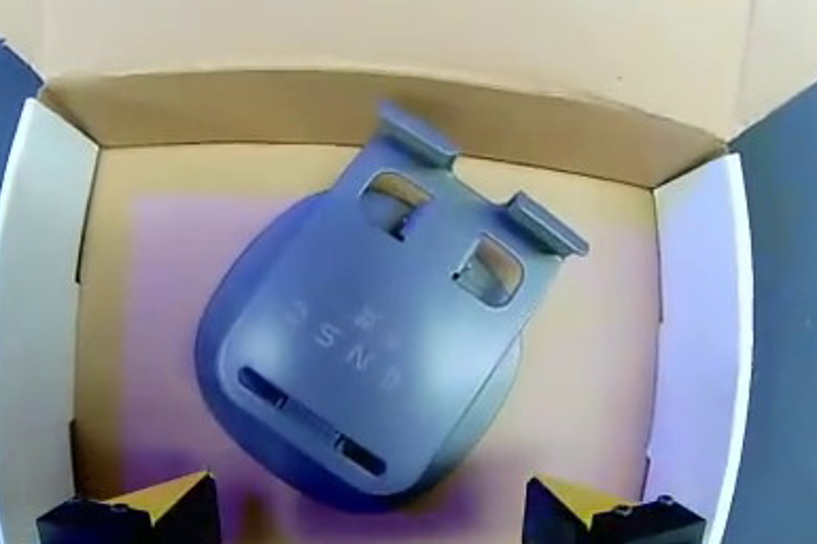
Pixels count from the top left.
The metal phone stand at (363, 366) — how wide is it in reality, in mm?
about 79 mm

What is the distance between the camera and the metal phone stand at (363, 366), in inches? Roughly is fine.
about 4 in

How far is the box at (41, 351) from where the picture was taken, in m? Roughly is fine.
about 0.11 m

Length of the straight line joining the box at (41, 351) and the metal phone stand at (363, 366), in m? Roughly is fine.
about 0.10 m

